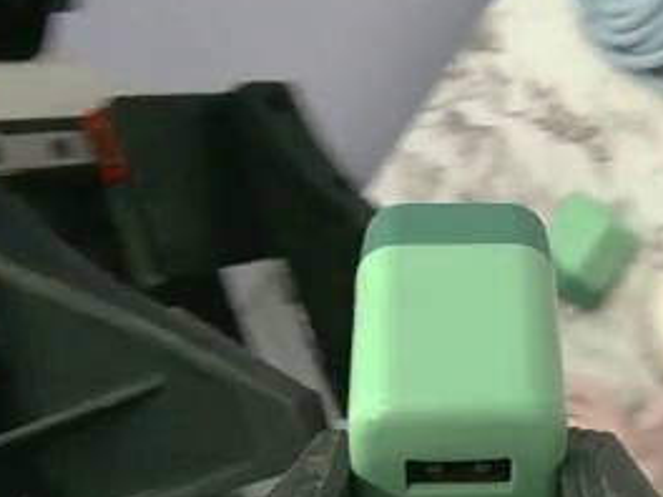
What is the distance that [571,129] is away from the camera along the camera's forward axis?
58.3 cm

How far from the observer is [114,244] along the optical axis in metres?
0.294

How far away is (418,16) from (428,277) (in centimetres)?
61.5

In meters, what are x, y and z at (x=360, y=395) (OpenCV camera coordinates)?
(0.004, 0.017, 0.129)

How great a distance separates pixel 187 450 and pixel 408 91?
0.572 m

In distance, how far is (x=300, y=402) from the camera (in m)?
0.199

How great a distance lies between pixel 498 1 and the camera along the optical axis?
68.8 centimetres

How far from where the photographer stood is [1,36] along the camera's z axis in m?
0.296

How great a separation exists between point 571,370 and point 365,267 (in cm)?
39.2

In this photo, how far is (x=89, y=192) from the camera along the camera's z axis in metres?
0.295

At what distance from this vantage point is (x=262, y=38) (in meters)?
0.715

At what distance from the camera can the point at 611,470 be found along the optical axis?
11.8 cm

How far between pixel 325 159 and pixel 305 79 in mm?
431

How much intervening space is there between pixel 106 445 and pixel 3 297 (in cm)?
3.8

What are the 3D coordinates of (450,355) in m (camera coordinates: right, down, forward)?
(0.014, 0.013, 0.130)

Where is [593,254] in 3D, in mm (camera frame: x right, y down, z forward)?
(124, 3, 502)

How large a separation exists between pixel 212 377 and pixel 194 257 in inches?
3.70

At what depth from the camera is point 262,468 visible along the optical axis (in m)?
0.202
